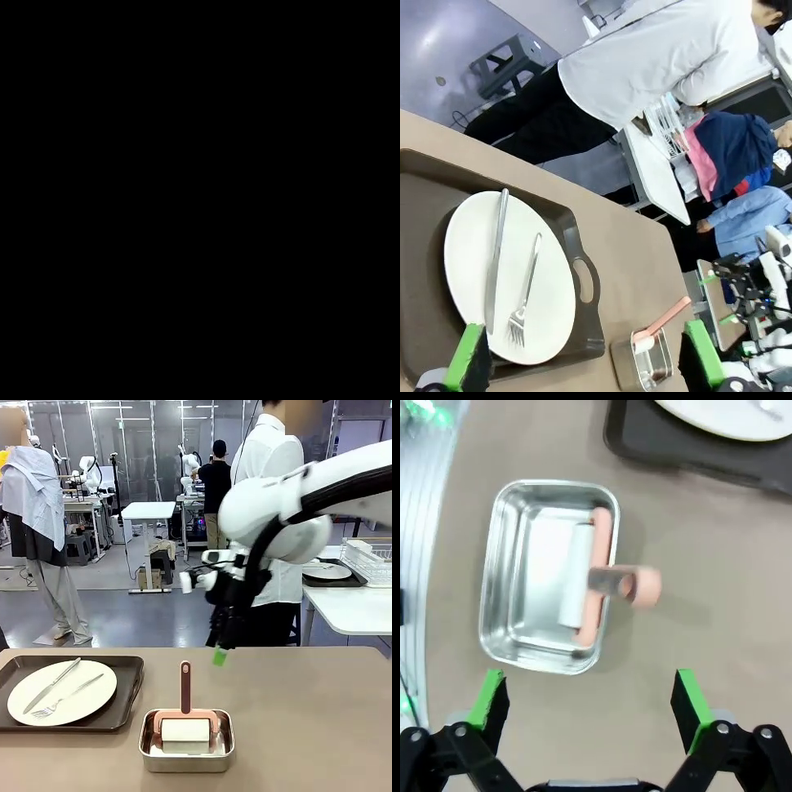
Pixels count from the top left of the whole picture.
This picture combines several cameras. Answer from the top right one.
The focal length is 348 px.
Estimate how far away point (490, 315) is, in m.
0.424
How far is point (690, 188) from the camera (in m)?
2.072
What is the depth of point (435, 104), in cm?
164.7
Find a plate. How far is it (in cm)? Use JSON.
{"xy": [469, 261], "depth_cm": 42.9}
